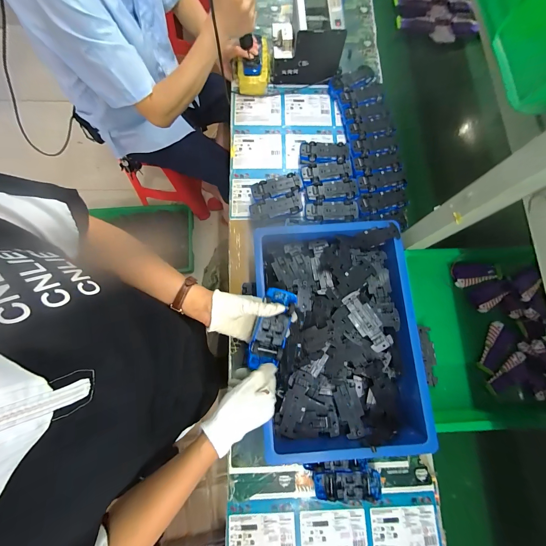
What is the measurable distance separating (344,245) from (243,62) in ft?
1.923

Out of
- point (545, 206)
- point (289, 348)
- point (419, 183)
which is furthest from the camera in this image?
point (419, 183)

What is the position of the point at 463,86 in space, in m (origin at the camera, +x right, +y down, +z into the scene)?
(0.764, -0.747, 1.035)

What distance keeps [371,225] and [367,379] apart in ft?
1.053

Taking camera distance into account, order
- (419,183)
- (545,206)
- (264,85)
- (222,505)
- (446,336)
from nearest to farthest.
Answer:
(545,206), (446,336), (264,85), (222,505), (419,183)

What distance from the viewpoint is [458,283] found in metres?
0.618

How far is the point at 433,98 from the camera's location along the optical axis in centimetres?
110.4

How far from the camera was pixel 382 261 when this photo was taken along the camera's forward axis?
0.566m

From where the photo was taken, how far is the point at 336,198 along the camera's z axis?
63.8 centimetres

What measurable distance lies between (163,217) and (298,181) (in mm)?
992

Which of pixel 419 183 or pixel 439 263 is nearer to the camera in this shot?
pixel 439 263

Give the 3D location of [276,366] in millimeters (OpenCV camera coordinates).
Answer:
(5, 148, 408)

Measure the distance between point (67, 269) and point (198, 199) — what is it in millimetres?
1182

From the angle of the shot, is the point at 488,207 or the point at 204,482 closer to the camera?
the point at 488,207

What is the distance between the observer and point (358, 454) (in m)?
0.455

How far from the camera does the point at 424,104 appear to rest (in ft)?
3.714

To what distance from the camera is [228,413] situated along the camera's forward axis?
365 millimetres

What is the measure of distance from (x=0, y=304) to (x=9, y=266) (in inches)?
1.36

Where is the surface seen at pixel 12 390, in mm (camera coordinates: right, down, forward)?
(-157, 71, 155)

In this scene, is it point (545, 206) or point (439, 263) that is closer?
point (545, 206)

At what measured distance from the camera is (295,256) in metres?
0.564

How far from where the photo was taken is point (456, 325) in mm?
609

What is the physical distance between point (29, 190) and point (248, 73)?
65.6 centimetres
